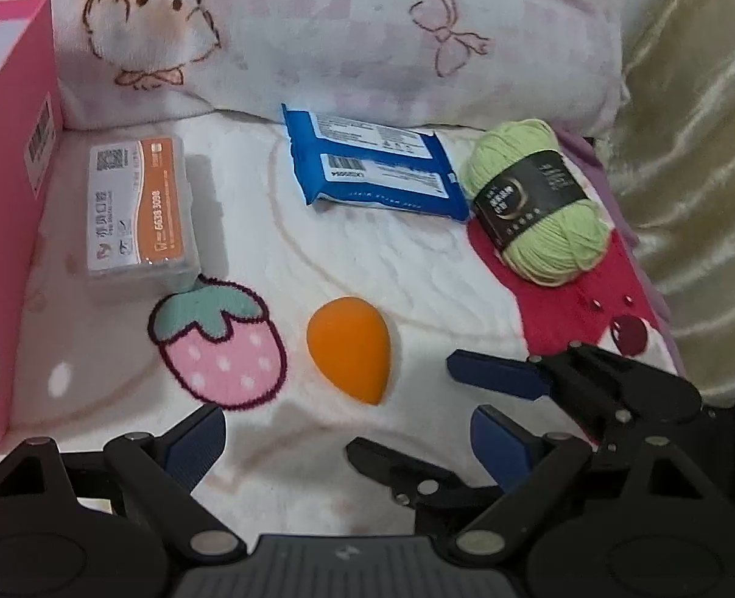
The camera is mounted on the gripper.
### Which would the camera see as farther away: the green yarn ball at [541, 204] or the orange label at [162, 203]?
The farther one is the green yarn ball.

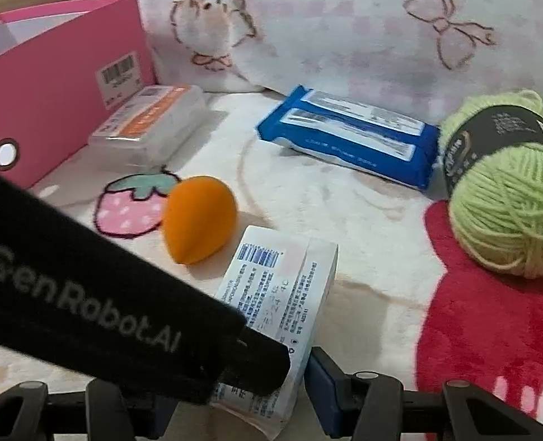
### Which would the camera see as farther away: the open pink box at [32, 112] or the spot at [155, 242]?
The farther one is the open pink box at [32, 112].

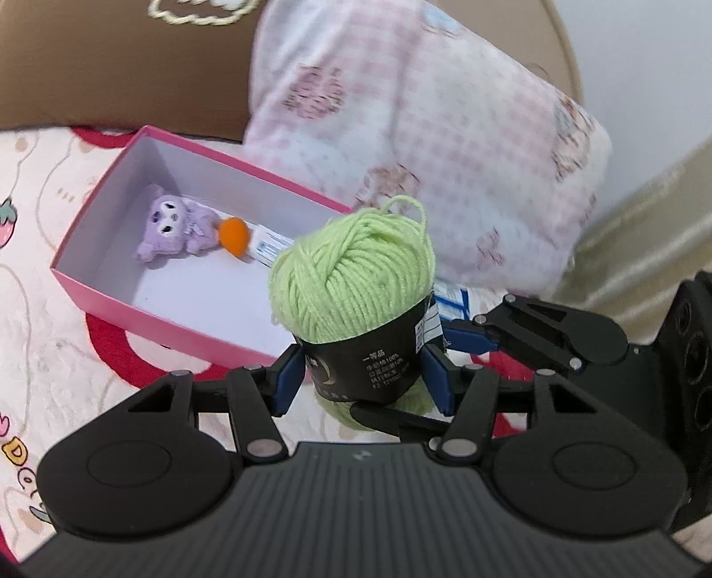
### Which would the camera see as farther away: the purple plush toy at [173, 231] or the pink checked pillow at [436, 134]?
The farther one is the pink checked pillow.

